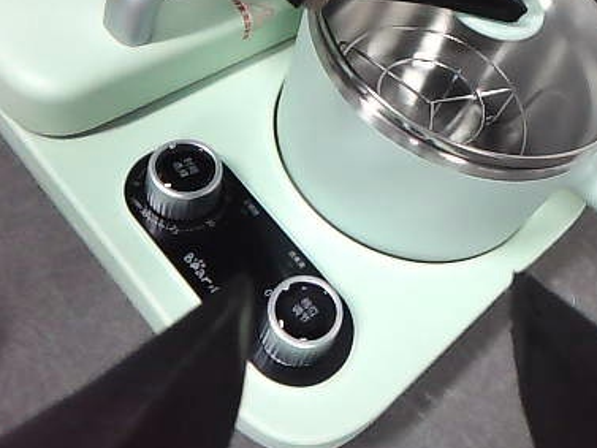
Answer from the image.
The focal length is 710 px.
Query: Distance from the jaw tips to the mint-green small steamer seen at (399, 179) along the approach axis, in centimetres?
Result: approx. 17.0cm
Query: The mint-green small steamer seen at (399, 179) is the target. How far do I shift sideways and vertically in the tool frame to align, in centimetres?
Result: 0.8cm right, 5.8cm down
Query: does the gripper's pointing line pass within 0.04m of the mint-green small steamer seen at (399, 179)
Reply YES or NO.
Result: NO
